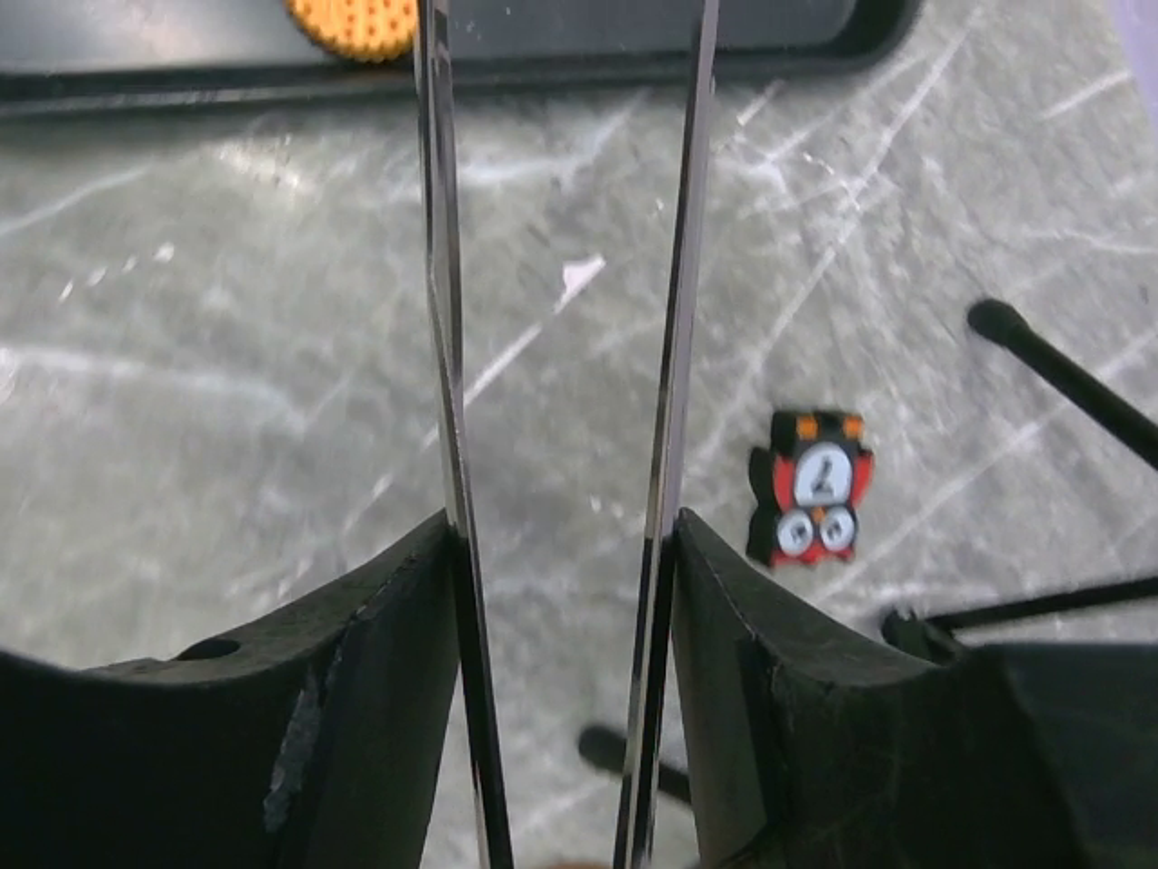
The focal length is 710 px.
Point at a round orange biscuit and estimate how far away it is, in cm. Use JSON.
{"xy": [371, 31], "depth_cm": 21.5}
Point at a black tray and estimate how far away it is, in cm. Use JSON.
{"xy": [75, 55], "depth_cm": 19.9}
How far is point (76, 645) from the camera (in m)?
0.23
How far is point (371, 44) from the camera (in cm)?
21.6
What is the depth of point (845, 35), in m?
0.28
